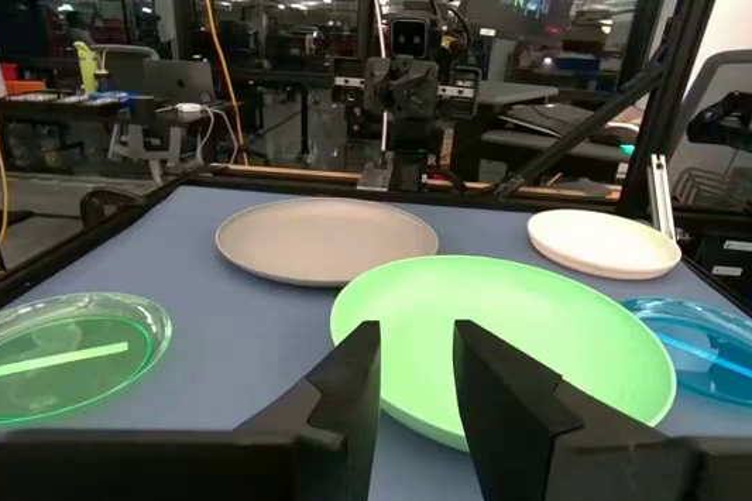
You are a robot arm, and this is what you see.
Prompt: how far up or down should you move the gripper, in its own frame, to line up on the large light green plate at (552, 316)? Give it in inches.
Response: down 6 inches

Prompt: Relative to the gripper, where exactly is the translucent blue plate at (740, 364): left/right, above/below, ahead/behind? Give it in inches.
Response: right 12 inches, then down 6 inches, then forward 9 inches

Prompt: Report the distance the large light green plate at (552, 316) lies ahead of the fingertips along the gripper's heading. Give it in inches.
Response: approximately 11 inches

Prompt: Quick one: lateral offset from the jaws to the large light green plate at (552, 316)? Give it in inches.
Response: right 6 inches

